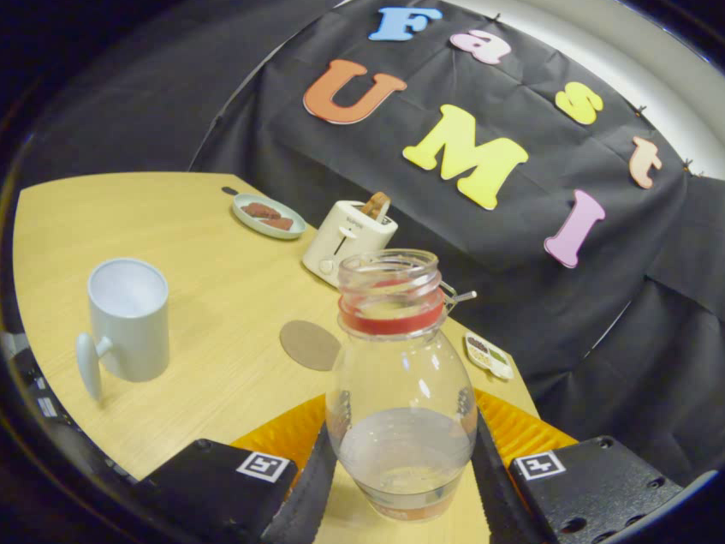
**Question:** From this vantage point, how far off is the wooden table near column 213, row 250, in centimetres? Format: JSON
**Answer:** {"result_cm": 44.7}

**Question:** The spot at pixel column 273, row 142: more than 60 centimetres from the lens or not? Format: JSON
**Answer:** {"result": true}

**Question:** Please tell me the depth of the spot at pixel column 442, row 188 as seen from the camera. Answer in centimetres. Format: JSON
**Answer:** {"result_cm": 78.3}

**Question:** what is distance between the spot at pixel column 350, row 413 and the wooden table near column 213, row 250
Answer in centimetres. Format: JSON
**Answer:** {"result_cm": 45.3}

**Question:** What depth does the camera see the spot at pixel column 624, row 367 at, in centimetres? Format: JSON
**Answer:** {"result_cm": 57.6}

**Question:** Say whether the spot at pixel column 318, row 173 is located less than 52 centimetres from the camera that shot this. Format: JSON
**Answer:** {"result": false}

